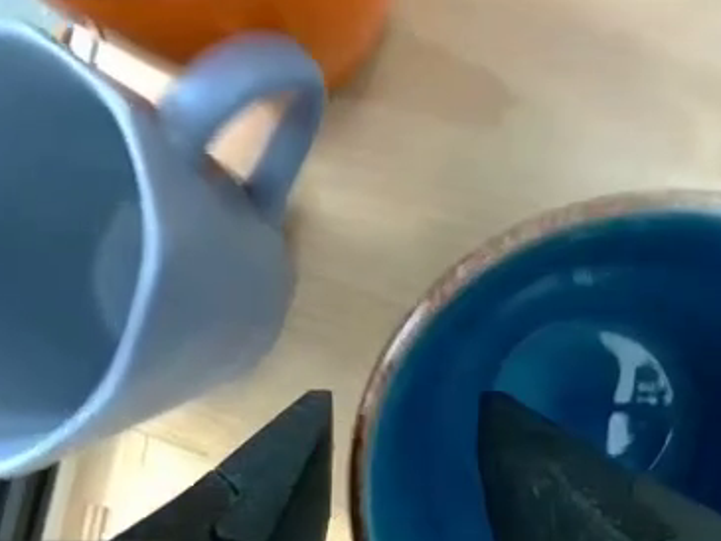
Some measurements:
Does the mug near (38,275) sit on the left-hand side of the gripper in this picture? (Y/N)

Y

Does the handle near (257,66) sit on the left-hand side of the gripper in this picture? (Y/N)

Y

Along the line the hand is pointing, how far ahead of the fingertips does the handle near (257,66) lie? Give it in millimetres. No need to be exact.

37 mm

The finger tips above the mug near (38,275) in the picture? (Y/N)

N

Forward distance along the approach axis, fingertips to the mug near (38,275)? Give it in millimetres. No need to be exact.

82 mm

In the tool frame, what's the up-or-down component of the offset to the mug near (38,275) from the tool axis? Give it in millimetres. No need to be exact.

1 mm up

